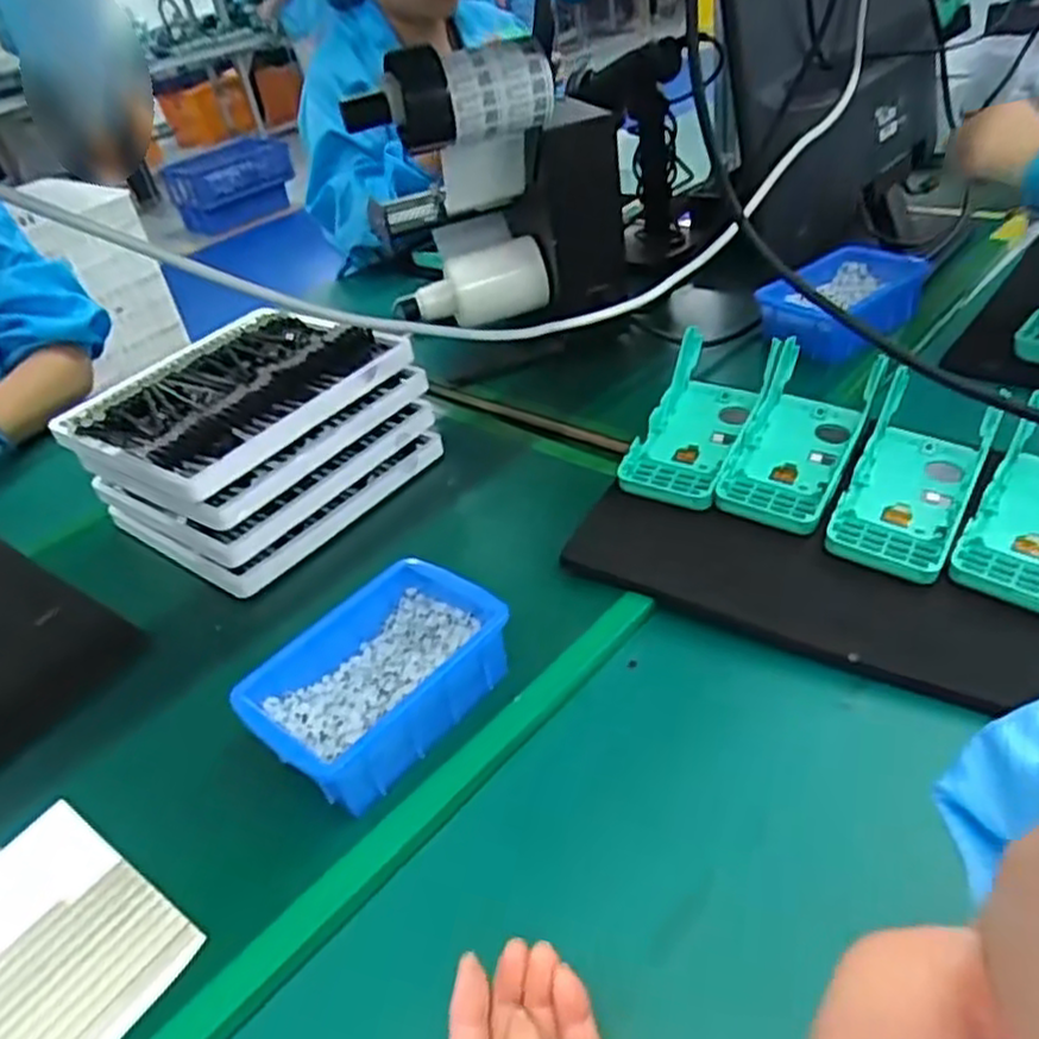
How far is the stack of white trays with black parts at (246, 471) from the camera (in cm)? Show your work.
Opposite edges: (122, 531), (398, 337)
True size ≈ 28.3 cm
Apparent size = sqrt((398 - 122)^2 + (531 - 337)^2) = 337 px
Focal length ≈ 810 px
Depth = focal length * true size / apparent size = 810 * 28.3 / 337 = 68.0 cm
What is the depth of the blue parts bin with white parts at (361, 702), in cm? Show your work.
Opposite edges: (284, 763), (470, 581)
True size ≈ 15.8 cm
Apparent size = sqrt((470 - 284)^2 + (763 - 581)^2) = 260 px
Depth = focal length * true size / apparent size = 810 * 15.8 / 260 = 49.2 cm
